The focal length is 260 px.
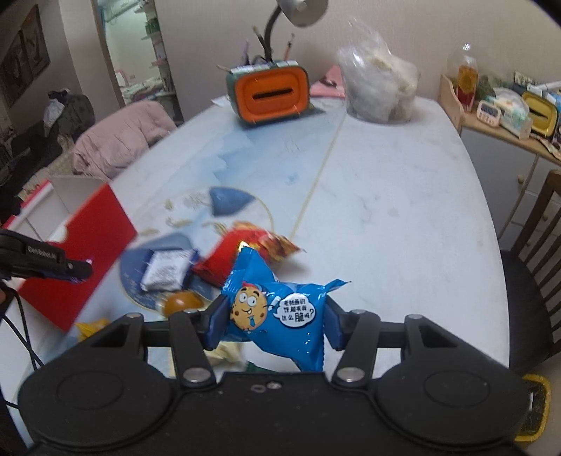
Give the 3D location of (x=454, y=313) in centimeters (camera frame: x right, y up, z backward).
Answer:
(20.0, -8.3, -23.2)

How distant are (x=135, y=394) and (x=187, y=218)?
372 millimetres

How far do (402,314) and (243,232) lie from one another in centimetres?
19.1

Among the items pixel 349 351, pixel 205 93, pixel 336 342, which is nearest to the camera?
pixel 349 351

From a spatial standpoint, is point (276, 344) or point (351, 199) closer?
point (276, 344)

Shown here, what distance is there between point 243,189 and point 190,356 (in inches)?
15.02

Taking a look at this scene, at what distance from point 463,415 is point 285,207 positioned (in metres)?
0.36

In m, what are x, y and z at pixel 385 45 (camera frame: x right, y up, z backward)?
(0.294, 0.517, -0.509)

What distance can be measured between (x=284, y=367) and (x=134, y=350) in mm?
191

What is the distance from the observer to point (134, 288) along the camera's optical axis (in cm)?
30.9

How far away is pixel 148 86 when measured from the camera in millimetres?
2917

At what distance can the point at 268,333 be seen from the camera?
12.6 cm

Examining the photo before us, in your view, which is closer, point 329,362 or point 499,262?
point 329,362

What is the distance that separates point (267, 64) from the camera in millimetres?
530

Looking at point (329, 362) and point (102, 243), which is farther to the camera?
point (102, 243)

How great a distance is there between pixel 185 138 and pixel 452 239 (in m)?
0.64

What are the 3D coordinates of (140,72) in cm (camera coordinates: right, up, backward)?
(-193.0, 239.9, -281.2)

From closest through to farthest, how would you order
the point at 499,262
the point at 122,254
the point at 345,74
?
the point at 499,262
the point at 122,254
the point at 345,74

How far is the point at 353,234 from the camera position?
0.33m

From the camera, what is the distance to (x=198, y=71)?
102.9 centimetres

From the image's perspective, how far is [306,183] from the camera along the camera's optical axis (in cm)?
41.9

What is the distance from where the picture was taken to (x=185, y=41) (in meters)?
0.92

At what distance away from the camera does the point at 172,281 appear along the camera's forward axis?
29.2 centimetres
